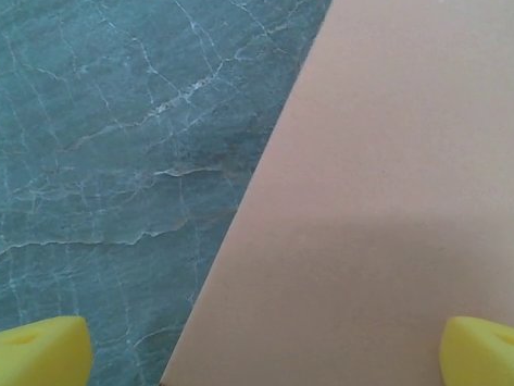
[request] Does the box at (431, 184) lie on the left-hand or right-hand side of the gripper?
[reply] right
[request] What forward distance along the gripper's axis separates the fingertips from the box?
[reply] 1.0in
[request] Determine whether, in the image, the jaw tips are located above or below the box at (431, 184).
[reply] below
